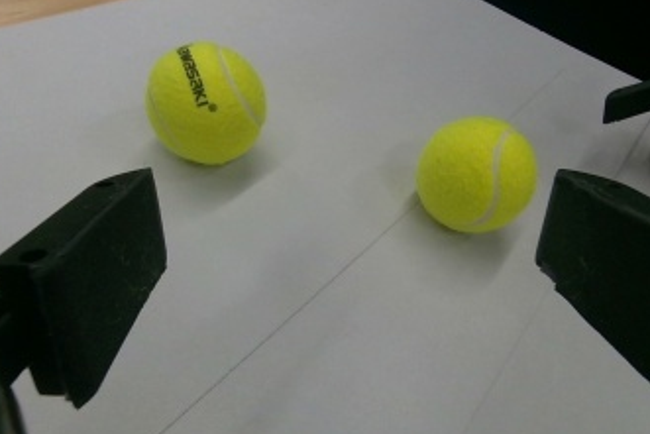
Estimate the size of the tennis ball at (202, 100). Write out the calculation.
Physical size ~ 6.2 cm
Edges: (149, 74), (260, 130)
Size in the image = sqrt((260 - 149)**2 + (130 - 74)**2) = 124 px
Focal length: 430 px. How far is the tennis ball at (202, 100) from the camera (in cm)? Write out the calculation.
Depth = focal length * physical size / size in the image = 430 * 6.2 / 124 = 21.5 cm
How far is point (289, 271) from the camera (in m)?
0.223
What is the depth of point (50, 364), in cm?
6.6
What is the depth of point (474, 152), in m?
0.219
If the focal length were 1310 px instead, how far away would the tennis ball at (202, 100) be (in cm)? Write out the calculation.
Depth = focal length * physical size / size in the image = 1310 * 6.2 / 124 = 65.5 cm
